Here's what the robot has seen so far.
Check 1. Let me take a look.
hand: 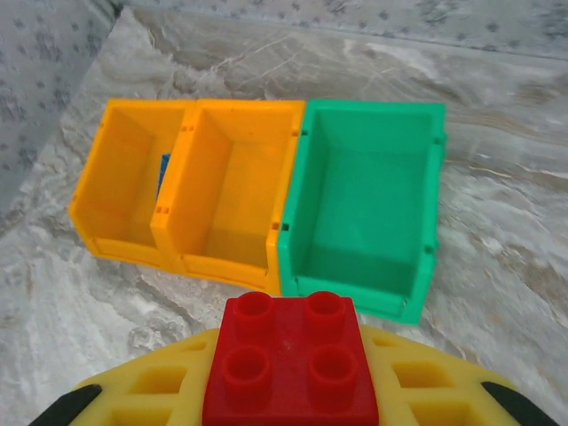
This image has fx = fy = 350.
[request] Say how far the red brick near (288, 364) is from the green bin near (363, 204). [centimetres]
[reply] 30.4 centimeters
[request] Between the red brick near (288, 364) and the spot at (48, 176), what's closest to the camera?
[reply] the red brick near (288, 364)
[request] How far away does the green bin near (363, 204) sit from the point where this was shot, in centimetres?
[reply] 35.7 centimeters
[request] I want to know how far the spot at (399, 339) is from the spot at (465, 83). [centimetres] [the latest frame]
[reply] 37.0 centimeters
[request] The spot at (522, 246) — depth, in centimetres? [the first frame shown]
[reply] 30.7 centimeters
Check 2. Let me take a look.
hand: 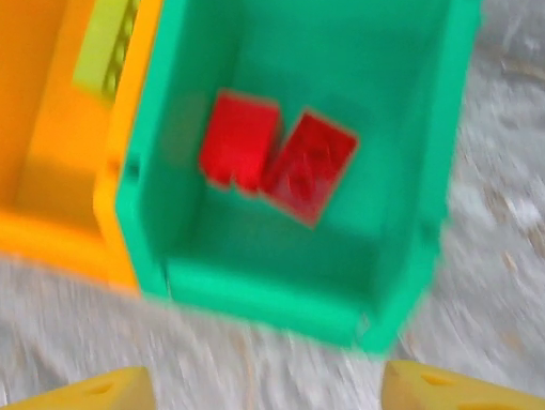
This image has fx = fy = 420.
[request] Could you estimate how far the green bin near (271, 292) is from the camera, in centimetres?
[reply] 18.3 centimeters
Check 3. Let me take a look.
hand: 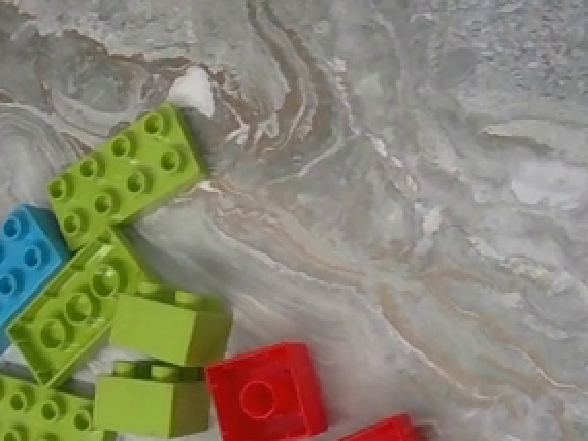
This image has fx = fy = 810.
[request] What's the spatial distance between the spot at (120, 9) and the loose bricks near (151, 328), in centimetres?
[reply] 13.8 centimeters
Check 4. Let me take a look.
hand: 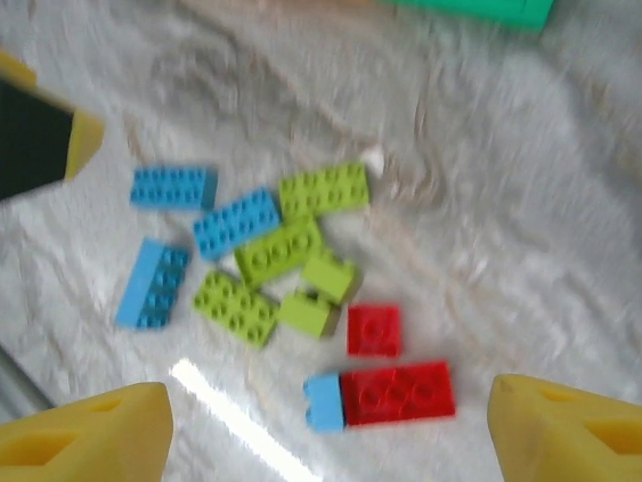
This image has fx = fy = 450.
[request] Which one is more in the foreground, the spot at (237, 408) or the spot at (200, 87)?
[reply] the spot at (237, 408)
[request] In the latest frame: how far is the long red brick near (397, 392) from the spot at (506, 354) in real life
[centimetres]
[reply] 7.1 centimeters
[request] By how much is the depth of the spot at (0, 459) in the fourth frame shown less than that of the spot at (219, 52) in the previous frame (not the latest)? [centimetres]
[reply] 24.8 centimeters
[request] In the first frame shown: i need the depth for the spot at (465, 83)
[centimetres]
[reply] 36.5 centimeters
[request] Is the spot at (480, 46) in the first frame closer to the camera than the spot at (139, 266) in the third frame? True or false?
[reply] false
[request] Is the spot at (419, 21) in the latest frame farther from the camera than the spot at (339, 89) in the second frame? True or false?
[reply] true
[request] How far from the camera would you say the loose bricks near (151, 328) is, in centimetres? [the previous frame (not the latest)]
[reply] 27.3 centimeters
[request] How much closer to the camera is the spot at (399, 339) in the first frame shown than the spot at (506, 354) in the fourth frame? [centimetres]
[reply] 19.3 centimeters
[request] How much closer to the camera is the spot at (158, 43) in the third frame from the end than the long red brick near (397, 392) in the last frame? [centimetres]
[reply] 9.8 centimeters
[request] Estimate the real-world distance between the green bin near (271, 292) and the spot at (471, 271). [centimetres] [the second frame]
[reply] 10.8 centimeters
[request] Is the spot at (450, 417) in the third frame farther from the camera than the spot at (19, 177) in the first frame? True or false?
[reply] false
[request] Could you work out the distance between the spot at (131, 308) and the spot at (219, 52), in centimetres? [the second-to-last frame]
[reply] 10.5 centimeters
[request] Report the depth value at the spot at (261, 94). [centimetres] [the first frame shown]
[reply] 43.8 centimeters
